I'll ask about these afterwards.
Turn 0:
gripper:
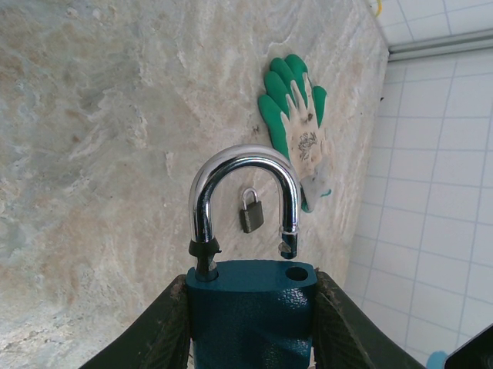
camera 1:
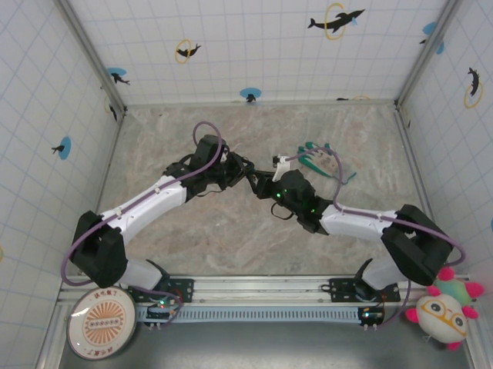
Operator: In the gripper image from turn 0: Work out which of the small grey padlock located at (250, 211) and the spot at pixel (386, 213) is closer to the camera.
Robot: The small grey padlock located at (250, 211)
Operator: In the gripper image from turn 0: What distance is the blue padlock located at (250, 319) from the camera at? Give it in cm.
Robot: 8.2 centimeters
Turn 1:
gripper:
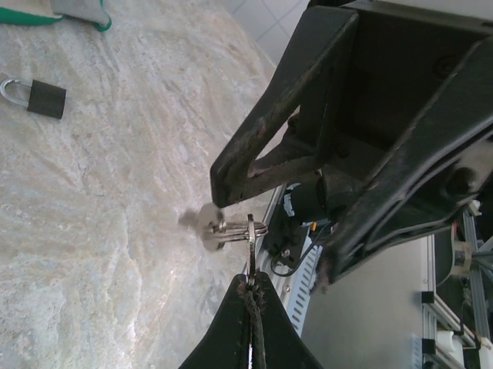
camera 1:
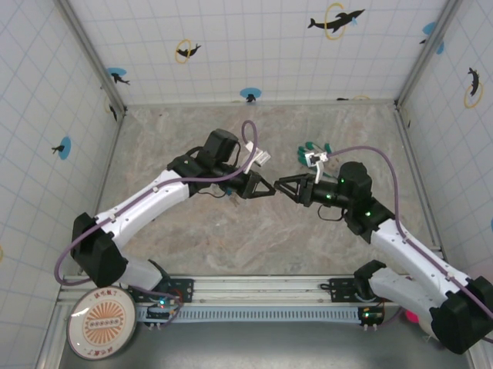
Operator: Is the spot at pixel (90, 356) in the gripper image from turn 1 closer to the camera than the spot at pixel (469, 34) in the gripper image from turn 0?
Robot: Yes
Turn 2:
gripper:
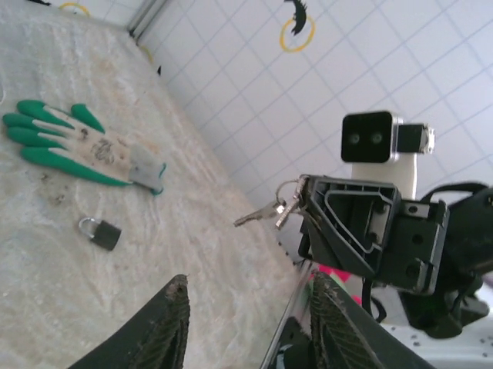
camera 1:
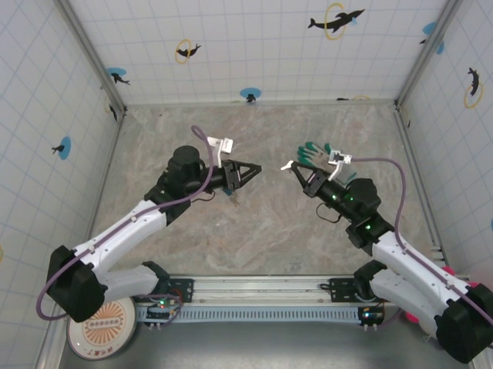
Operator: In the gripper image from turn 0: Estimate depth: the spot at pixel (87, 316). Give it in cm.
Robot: 23.0 centimeters
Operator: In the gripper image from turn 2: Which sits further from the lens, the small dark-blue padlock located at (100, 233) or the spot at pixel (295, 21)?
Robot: The spot at pixel (295, 21)
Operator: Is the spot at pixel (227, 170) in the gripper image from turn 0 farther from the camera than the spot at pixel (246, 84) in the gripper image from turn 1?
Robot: No
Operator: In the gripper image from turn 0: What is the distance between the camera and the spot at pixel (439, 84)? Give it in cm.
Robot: 66.2 centimeters
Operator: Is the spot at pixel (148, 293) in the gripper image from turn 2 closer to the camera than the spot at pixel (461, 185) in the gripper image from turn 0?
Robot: Yes
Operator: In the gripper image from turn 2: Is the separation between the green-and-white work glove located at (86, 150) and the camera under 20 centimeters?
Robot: No
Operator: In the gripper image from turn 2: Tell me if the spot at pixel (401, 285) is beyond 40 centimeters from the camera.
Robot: No
